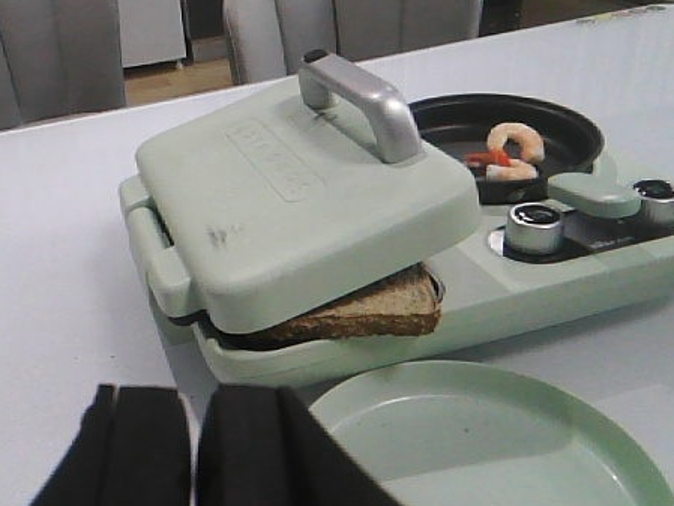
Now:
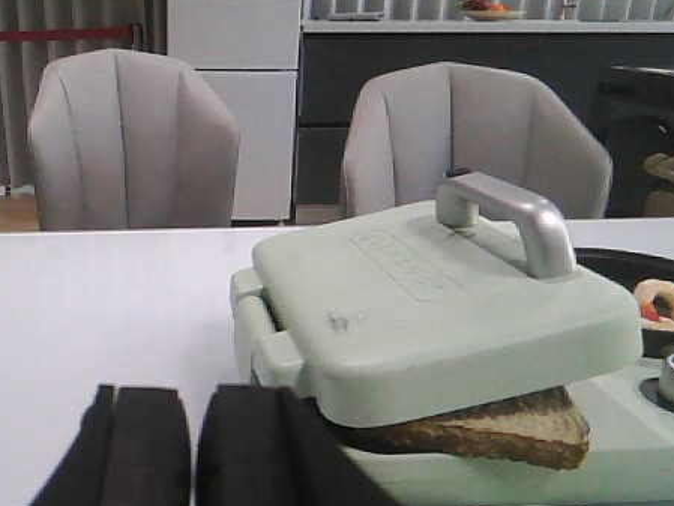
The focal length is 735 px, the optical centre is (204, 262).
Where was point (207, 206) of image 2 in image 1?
[96, 68]
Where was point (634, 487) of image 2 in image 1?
[485, 332]
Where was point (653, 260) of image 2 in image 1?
[506, 99]
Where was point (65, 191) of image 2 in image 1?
out of view
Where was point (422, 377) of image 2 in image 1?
[293, 281]
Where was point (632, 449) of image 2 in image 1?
[480, 303]
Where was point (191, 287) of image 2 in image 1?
[86, 186]
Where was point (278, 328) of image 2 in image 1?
[168, 240]
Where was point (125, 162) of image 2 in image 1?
[0, 35]
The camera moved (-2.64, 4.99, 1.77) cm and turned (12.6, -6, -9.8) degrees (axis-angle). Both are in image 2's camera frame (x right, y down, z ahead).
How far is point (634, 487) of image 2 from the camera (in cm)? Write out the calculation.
Match in image 1: (485, 332)
Lens distortion: small
Corrected for the turn = (485, 332) rotated by (-12.6, 6, 9.8) degrees = (563, 569)
Shift in y = 569 - 487 = 82 px
Pixels from centre = 569 - 262 = 307 px
Depth = (focal length · move down - pixels from centre · move ahead) / shift = (735 · 4.99 - 307 · 1.77) / 82 = (3667.65 - 543.39) / 82 = 3124.26 / 82 = 38.1 cm
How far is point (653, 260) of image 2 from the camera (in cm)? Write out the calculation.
Match in image 1: (506, 99)
Lens distortion: small
Corrected for the turn = (506, 99) rotated by (-12.6, 6, 9.8) degrees = (605, 320)
Shift in y = 320 - 260 = 60 px
Pixels from centre = 320 - 262 = 58 px
Depth = (focal length · move down - pixels from centre · move ahead) / shift = (735 · 4.99 - 58 · 1.77) / 60 = (3667.65 - 102.66) / 60 = 3564.99 / 60 = 59.4 cm
